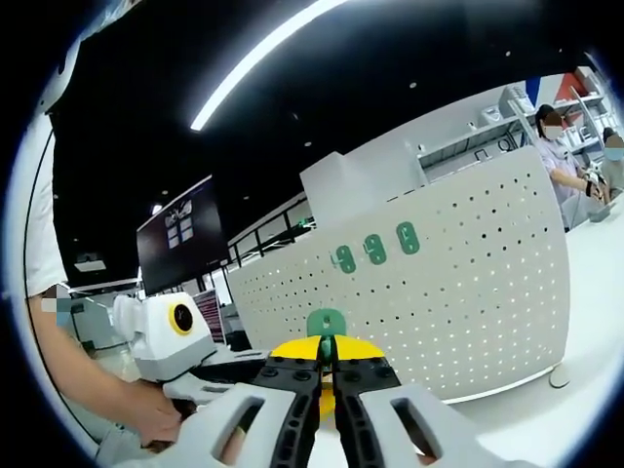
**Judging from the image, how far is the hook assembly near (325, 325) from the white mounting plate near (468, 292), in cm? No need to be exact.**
~22 centimetres.

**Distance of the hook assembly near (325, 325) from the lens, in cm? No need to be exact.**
~12 centimetres.

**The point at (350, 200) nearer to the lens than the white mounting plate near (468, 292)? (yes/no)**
No.

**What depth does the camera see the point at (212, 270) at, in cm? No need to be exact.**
~67 centimetres.

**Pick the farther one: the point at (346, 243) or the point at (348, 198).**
The point at (348, 198).

